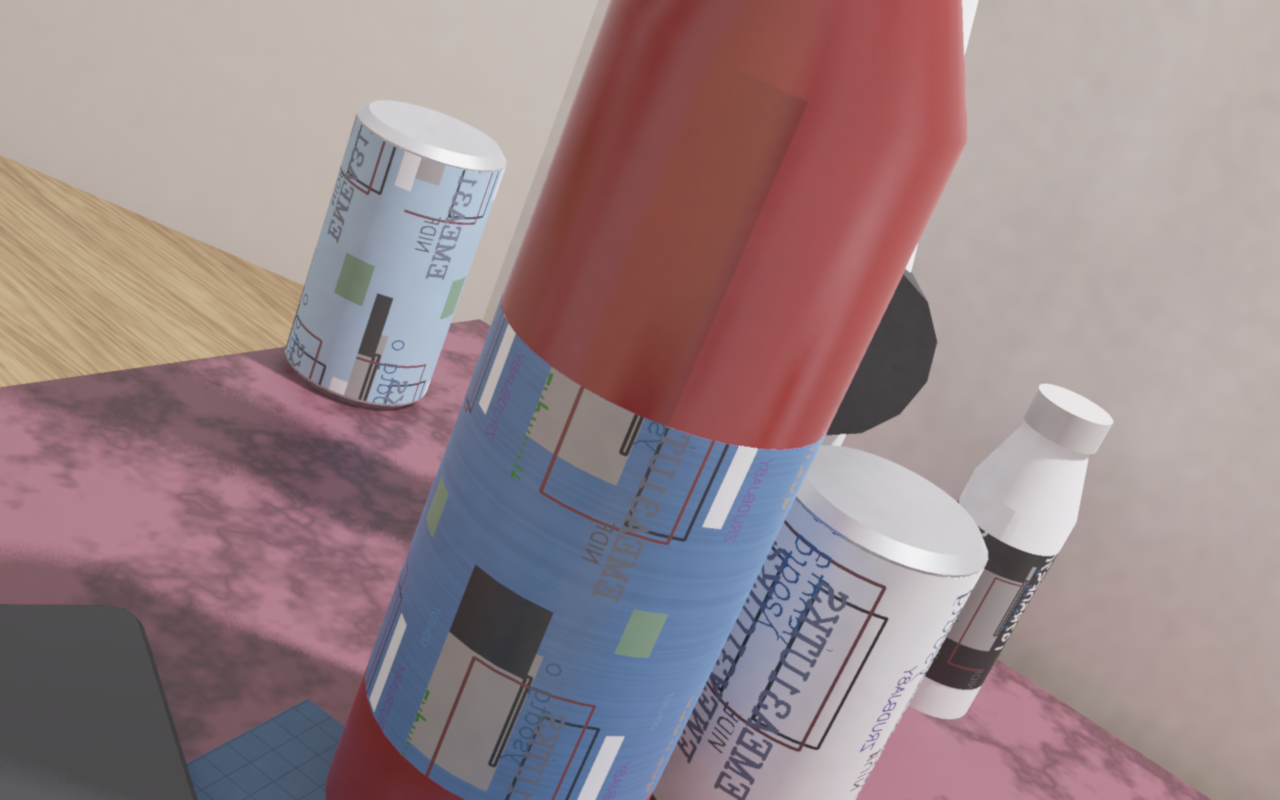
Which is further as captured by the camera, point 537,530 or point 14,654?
point 14,654

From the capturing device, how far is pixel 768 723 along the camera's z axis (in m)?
0.41

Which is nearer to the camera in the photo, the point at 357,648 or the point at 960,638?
the point at 357,648

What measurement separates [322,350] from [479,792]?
0.29m

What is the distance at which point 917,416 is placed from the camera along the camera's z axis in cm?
64.8

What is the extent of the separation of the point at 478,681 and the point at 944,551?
0.452 feet

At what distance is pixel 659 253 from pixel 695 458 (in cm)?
4.8

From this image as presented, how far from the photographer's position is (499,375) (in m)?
0.33

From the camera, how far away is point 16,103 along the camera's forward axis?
2.99m

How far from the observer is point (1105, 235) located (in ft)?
1.94

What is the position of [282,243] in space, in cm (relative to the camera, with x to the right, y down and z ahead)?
(-77.6, -34.0, 300.2)

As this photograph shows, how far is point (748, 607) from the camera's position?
16.05 inches

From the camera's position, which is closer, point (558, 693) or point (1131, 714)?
point (558, 693)

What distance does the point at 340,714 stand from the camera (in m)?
0.42

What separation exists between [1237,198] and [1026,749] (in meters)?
0.24

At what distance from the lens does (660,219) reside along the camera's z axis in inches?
11.52

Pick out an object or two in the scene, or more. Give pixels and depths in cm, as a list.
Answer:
- can (393,254): 57.6 cm

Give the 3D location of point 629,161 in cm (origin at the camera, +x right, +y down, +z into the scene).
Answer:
(-0.2, -5.1, 29.4)
